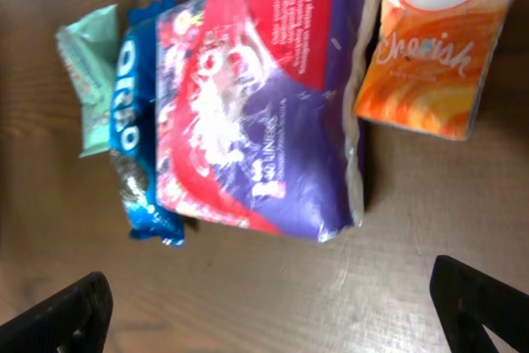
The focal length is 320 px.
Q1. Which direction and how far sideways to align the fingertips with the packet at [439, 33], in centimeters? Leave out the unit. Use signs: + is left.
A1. -7.3

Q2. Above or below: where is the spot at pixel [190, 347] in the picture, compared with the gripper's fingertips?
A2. below

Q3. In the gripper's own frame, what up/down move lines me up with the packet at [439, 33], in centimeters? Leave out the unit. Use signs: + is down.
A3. -7.0

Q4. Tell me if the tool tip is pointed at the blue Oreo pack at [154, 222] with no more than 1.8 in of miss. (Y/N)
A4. N

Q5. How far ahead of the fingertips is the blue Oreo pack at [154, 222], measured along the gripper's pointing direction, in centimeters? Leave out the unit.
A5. 12.8

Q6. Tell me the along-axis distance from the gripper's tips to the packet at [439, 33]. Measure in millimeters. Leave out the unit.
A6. 71

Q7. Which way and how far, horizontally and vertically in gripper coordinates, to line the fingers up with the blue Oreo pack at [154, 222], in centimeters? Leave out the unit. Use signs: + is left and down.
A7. (8.1, 5.9)

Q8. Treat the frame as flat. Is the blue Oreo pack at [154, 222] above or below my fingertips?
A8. above

